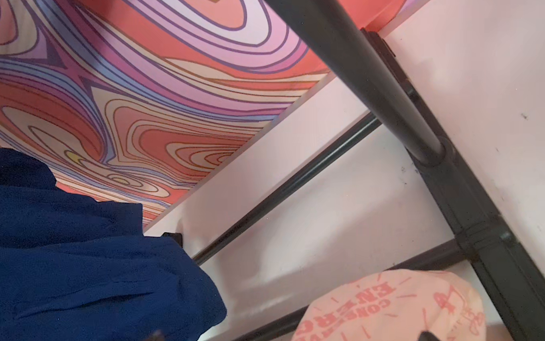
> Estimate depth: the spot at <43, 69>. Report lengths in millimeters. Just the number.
432
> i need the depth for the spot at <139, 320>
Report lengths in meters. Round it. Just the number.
0.26
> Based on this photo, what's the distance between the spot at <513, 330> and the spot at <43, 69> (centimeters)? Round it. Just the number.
61
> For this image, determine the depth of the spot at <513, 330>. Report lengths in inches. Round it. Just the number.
7
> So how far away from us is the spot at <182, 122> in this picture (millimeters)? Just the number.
535
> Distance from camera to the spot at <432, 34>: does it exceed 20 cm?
yes
